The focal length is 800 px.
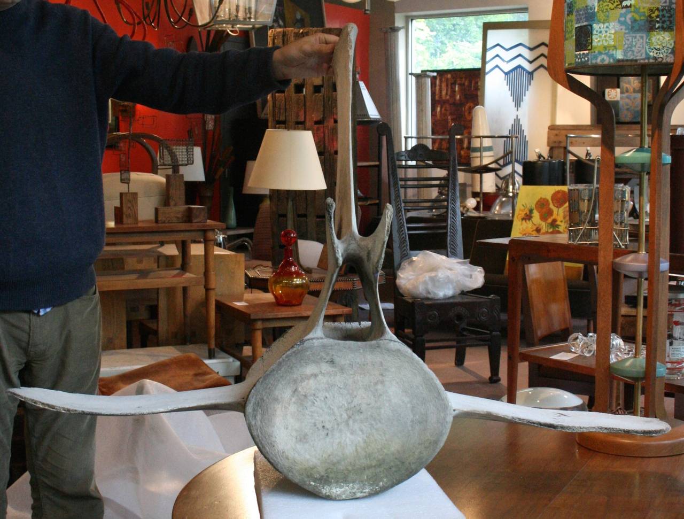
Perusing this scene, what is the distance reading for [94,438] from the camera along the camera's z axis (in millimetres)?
1762

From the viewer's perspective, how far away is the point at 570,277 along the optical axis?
545 centimetres

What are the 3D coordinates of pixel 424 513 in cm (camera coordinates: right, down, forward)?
(11, 33, 105)

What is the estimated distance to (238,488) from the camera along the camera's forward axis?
4.18 feet

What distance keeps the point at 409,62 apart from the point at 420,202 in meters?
4.81

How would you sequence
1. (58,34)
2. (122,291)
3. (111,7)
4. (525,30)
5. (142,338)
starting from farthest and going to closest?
(525,30) → (111,7) → (142,338) → (122,291) → (58,34)

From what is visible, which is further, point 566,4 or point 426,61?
point 426,61

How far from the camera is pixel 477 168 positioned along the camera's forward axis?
7.29 metres

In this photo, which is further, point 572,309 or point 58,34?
point 572,309

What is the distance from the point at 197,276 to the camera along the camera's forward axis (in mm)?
3682

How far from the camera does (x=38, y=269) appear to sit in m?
1.49

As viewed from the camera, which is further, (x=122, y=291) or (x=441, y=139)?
(x=441, y=139)

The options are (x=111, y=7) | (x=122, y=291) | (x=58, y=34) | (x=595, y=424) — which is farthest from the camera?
(x=111, y=7)

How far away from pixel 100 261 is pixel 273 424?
3347 millimetres

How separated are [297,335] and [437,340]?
11.7ft

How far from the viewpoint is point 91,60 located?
157cm

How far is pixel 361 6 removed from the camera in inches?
376

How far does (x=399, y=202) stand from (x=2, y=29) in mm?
3461

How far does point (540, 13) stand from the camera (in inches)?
341

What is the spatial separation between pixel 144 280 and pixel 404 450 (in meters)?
2.69

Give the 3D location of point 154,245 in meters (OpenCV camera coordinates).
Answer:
(-1.11, -0.08, 4.75)

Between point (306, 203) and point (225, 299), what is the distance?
1280 millimetres

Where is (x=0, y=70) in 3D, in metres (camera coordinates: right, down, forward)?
(-0.63, -0.35, 1.47)
